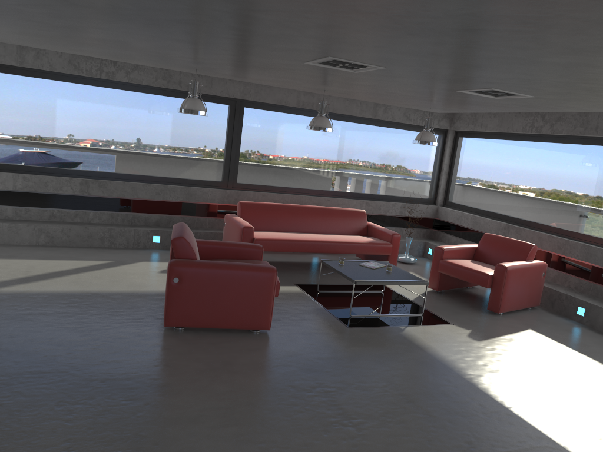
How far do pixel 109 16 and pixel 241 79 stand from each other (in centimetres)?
347

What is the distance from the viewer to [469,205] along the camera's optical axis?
9.78 m

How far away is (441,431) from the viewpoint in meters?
3.71

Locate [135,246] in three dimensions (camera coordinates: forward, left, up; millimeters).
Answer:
(7977, 2532, -319)

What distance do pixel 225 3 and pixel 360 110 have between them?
6.48 metres

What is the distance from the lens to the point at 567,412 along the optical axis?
4.24 m

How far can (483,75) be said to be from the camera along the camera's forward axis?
4.43 meters

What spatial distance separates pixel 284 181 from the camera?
9.18 meters

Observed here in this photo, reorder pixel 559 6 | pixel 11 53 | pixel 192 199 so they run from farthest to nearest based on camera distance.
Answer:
pixel 192 199, pixel 11 53, pixel 559 6

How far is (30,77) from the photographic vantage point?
24.4 feet

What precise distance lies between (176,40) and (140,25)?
0.55 meters

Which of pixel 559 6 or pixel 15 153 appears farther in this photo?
pixel 15 153

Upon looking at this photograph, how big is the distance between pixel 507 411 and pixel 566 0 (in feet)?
10.2

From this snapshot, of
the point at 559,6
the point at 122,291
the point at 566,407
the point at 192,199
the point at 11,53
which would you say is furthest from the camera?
the point at 192,199

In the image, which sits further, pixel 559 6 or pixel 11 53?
pixel 11 53

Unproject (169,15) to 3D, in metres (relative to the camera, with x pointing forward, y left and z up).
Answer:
(3.54, 0.90, 1.43)

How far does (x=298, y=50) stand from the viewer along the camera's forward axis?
4336mm

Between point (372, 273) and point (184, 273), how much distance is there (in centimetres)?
247

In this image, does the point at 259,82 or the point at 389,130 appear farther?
the point at 389,130

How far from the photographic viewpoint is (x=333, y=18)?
10.1ft

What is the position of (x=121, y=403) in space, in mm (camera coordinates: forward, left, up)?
(3577, 1236, -1216)

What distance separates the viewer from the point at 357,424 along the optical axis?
3.68 m

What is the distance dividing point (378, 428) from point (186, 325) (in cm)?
213
